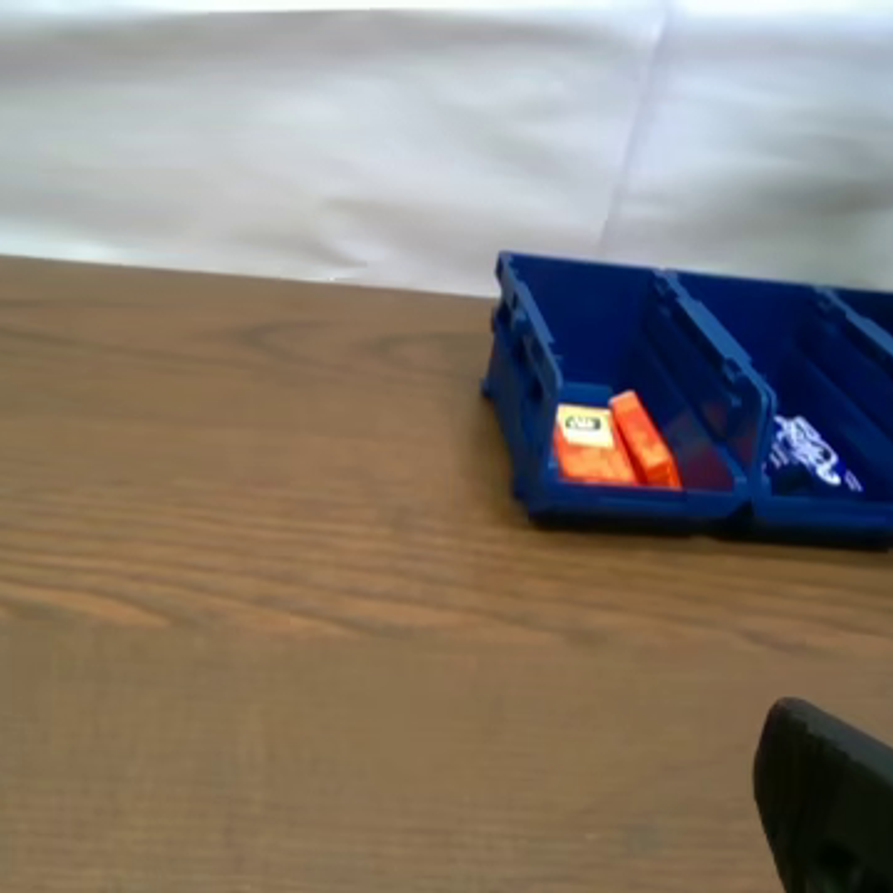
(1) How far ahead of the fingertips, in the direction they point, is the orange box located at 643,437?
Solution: 31.1 centimeters
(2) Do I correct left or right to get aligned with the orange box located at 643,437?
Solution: right
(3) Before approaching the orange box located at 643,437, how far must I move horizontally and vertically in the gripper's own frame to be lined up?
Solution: right by 14.2 centimeters, down by 10.6 centimeters
